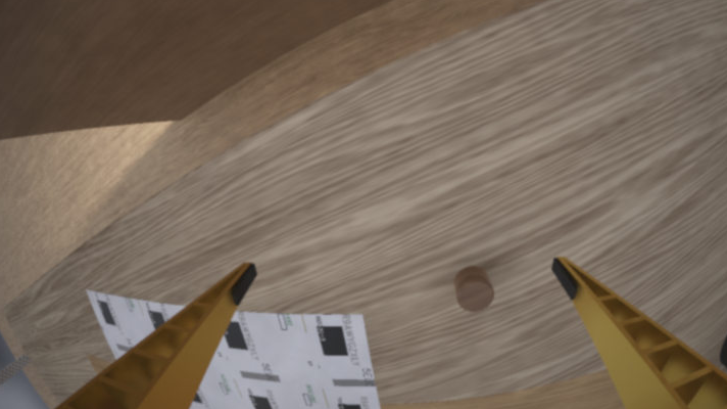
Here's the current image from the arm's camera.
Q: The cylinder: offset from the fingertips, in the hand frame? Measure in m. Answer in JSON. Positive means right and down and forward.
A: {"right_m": 0.041, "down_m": 0.061, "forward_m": 0.070}
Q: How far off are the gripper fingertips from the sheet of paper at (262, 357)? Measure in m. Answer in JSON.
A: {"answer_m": 0.203}
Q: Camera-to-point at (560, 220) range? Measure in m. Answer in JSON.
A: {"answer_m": 0.201}
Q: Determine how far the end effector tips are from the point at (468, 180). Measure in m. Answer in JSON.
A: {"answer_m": 0.107}
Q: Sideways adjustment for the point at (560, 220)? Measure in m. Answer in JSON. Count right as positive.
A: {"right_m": 0.100}
